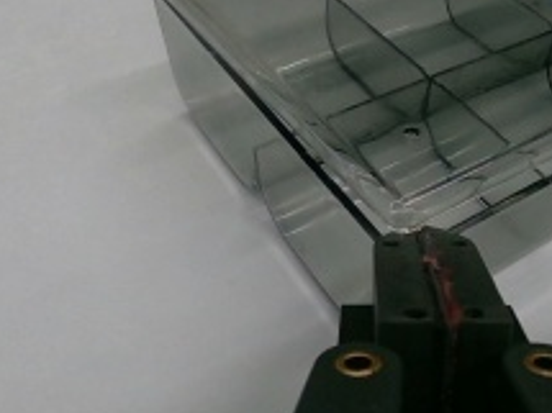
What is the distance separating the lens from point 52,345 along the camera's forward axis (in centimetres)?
15.1

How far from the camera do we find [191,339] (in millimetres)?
148

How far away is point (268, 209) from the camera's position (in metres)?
0.18

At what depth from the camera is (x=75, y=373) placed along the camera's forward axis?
145 mm

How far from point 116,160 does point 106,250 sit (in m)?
0.04

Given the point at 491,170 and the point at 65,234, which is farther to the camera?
the point at 65,234

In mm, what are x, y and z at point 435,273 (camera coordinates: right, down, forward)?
(24, 10, 82)

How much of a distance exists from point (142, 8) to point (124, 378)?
0.17m

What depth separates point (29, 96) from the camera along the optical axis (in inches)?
8.53

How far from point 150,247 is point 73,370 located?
4.0 cm

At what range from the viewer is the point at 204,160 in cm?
19.2

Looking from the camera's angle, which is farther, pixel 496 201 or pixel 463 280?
pixel 496 201

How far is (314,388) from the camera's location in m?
0.06

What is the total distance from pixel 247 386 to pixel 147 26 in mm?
164

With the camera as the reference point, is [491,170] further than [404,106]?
No

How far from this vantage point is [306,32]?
0.21 m

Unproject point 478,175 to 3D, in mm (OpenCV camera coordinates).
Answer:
(40, -6, 107)

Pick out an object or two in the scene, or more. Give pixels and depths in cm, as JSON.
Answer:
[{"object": "box", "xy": [489, 78], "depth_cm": 18.8}]
